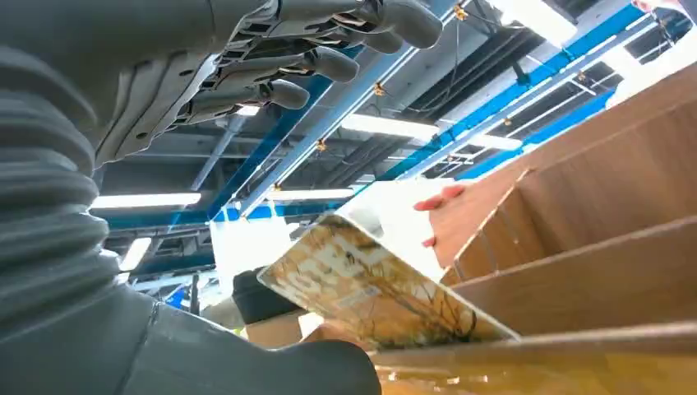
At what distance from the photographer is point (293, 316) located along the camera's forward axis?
76.1cm

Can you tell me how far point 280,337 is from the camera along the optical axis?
0.740 m
